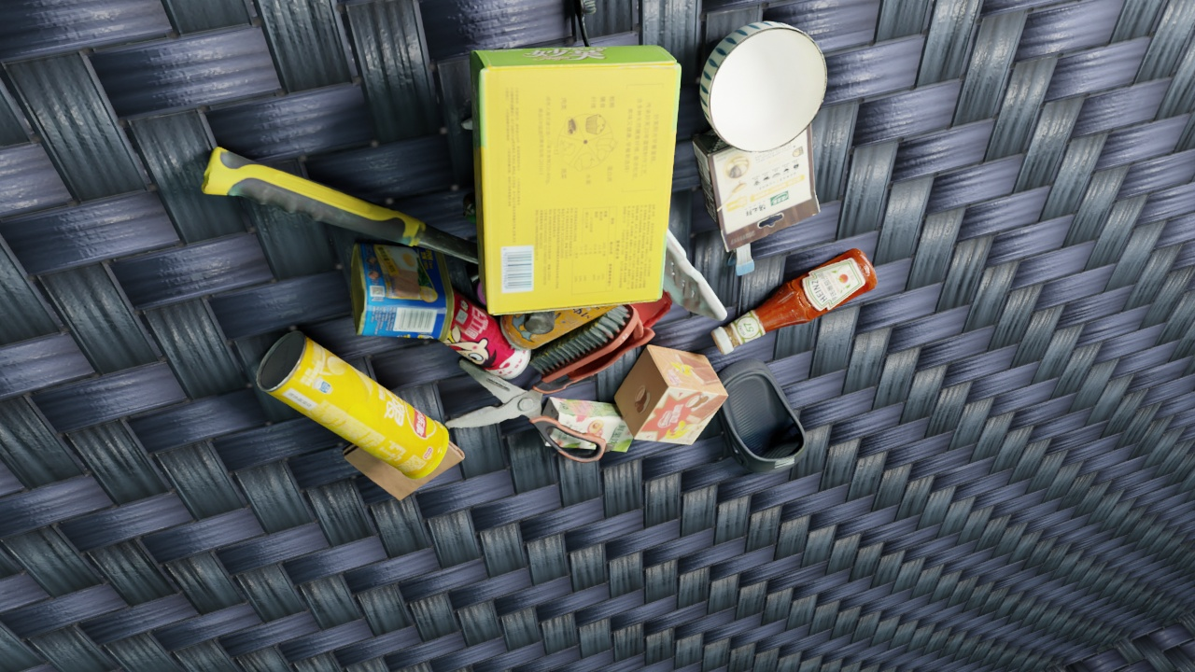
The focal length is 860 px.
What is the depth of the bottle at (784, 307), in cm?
104.7
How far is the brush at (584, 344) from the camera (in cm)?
93.3
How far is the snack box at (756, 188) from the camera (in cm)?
89.4
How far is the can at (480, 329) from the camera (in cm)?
91.5
